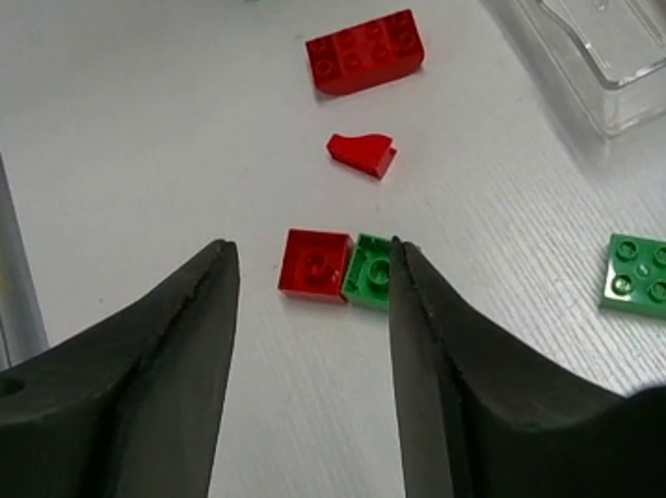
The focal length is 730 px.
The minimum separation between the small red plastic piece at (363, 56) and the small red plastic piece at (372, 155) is 2.8 cm.
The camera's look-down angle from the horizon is 67 degrees.
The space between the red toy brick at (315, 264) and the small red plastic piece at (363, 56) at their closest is 8.3 cm.
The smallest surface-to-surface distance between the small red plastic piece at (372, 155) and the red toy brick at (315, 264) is 3.9 cm.
